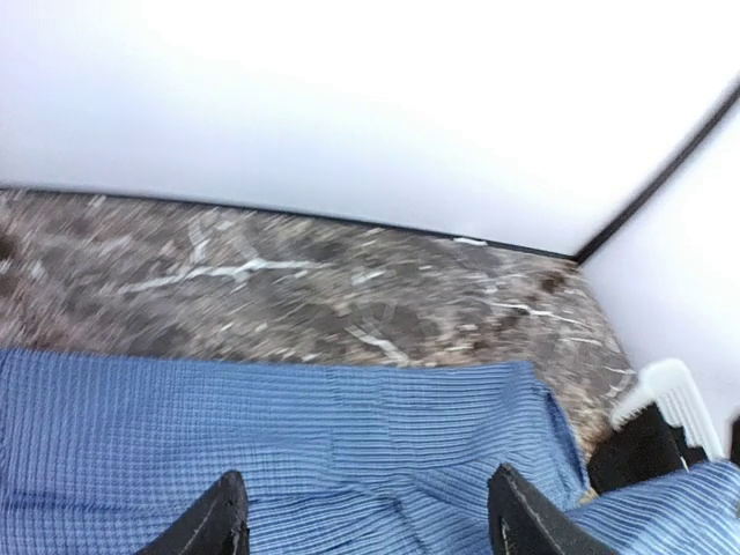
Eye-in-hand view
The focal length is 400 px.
<question>What's the z-distance of point column 614, row 315 from the camera? Roughly is fine. Answer in a sentence.</question>
<answer>The z-distance from the camera to point column 614, row 315 is 82 cm.</answer>
<question>Could you estimate how far point column 550, row 415 is from the camera? Roughly is fine. Answer in a sentence.</question>
<answer>Point column 550, row 415 appears at a camera distance of 48 cm.</answer>
<question>From where this photo was taken, how far away is point column 613, row 168? Roughly is fine. Answer in a sentence.</question>
<answer>The camera sees point column 613, row 168 at a depth of 67 cm.</answer>
<question>From where the camera sits, does point column 199, row 152 lie nearer than point column 264, row 488? (yes/no)</question>
<answer>no</answer>
<question>So is point column 110, row 411 further from the camera than 60 cm, would you say? (yes/no)</question>
<answer>no</answer>
